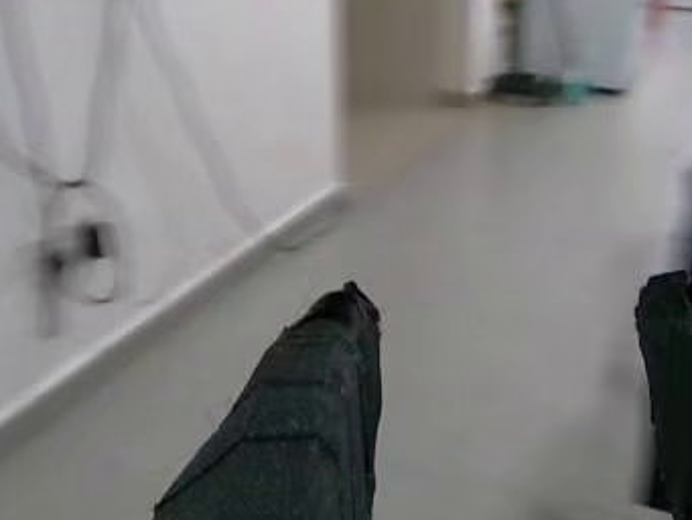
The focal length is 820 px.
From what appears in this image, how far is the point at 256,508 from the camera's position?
66 millimetres

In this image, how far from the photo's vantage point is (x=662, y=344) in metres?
0.092

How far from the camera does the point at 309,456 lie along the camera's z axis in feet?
0.231

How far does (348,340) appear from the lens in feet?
0.288

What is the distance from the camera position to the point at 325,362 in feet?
0.271

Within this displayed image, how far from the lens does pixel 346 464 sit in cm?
7.7

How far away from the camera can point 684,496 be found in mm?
84

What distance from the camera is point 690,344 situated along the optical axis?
83 millimetres
